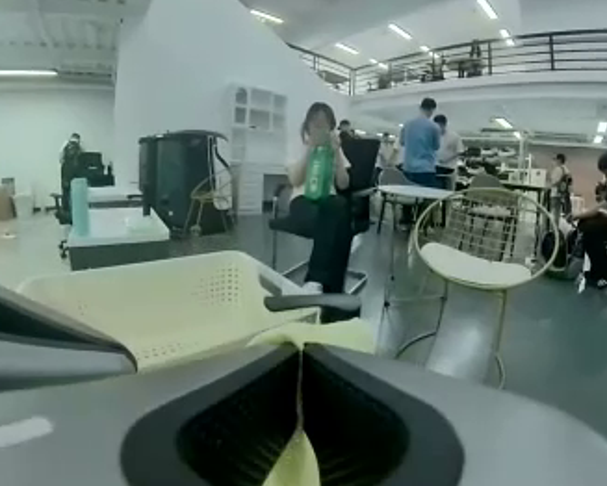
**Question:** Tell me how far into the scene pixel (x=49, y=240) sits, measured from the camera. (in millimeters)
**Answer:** 2948

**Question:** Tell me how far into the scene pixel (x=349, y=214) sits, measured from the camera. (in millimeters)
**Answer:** 1265

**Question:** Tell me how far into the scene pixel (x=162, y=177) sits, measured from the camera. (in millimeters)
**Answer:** 2636

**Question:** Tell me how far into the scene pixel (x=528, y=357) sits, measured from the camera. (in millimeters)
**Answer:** 1070

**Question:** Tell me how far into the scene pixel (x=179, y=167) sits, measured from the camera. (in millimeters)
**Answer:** 2455

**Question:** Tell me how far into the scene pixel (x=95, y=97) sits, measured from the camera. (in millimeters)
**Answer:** 4151

